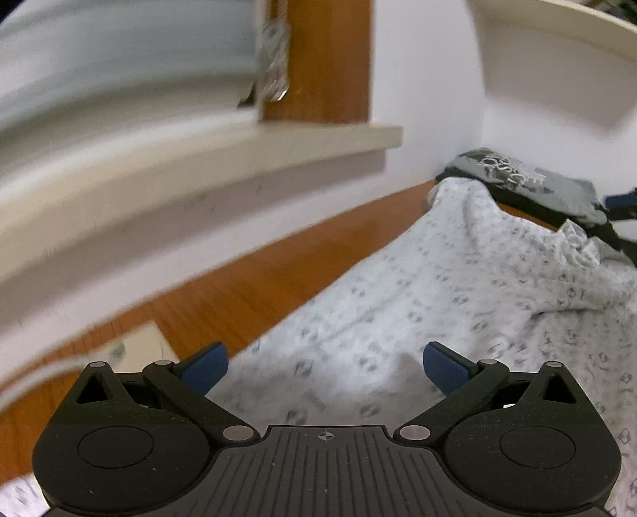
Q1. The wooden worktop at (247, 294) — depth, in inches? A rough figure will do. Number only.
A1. 9

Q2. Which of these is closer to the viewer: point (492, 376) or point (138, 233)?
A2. point (492, 376)

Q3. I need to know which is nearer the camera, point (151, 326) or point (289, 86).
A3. point (151, 326)

